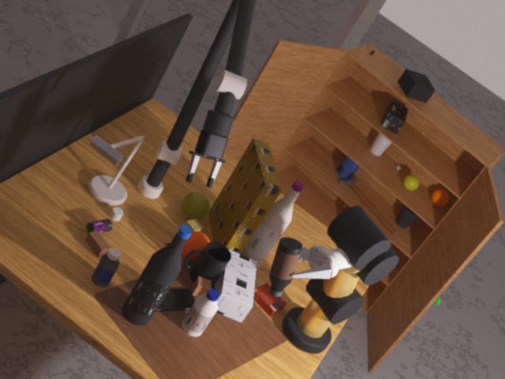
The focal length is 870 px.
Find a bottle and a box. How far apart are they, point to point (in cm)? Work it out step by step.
Bottle: at (272, 226), depth ≈ 238.9 cm
Box: at (245, 197), depth ≈ 236.1 cm
Offset across the image ≈ 10.8 cm
Depth offset = 238.9 − 236.1 = 2.8 cm
Straight-line distance = √(offset across the image² + depth offset²) = √(10.8² + 2.8²) = 11.2 cm
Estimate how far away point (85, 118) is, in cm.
250.6
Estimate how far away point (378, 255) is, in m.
2.09
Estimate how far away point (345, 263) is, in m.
2.07
